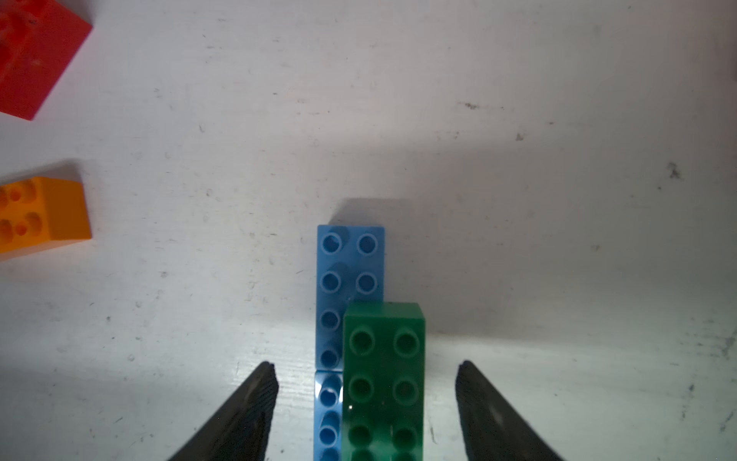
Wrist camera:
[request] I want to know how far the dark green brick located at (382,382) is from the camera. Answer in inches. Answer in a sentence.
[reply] The distance from the camera to the dark green brick located at (382,382) is 3.8 inches.
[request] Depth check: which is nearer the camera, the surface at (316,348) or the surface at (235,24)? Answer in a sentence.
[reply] Comparing how far the surface at (316,348) and the surface at (235,24) are from the camera, the nearer is the surface at (316,348).
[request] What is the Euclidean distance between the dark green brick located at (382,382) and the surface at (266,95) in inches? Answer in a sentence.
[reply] The Euclidean distance from the dark green brick located at (382,382) to the surface at (266,95) measures 5.6 inches.
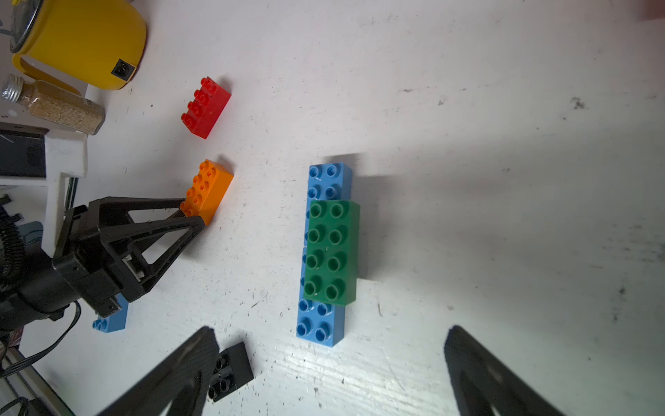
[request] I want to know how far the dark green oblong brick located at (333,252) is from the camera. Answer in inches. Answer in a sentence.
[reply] The distance from the camera to the dark green oblong brick located at (333,252) is 6.1 inches.
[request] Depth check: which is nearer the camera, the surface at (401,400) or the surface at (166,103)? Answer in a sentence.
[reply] Comparing how far the surface at (401,400) and the surface at (166,103) are from the camera, the nearer is the surface at (401,400).
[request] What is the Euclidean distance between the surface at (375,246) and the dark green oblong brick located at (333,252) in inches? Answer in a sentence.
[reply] The Euclidean distance from the surface at (375,246) to the dark green oblong brick located at (333,252) measures 1.7 inches.
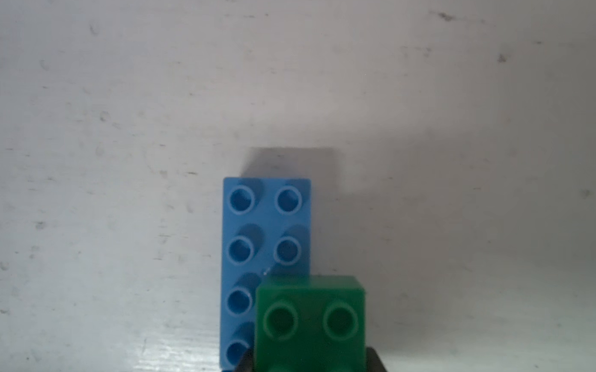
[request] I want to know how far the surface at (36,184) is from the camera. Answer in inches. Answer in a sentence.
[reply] The distance from the camera to the surface at (36,184) is 4.9 inches.
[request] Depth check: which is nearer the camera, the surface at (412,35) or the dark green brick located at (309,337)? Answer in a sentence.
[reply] Comparing how far the surface at (412,35) and the dark green brick located at (309,337) are from the camera, the nearer is the dark green brick located at (309,337).
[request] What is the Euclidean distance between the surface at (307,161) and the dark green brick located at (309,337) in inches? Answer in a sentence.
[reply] The Euclidean distance from the surface at (307,161) to the dark green brick located at (309,337) measures 2.6 inches.
